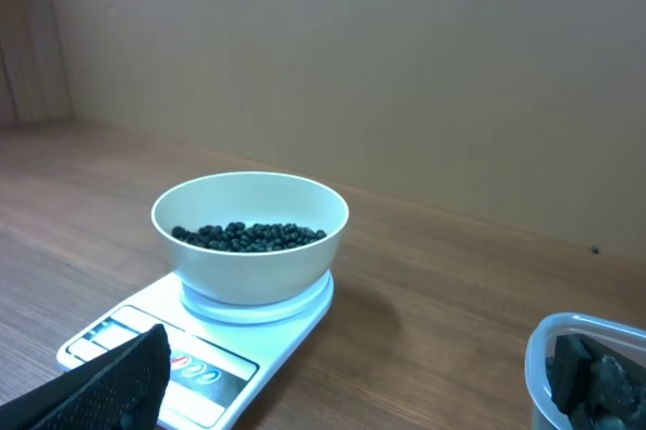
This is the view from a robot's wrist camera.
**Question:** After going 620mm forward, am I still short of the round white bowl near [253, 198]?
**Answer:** no

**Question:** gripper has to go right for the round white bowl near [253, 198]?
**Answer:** no

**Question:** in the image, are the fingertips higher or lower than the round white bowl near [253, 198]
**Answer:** lower

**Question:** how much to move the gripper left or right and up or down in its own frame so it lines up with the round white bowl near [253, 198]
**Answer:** left by 125mm and down by 103mm

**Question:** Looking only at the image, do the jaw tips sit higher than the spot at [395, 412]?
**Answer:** yes

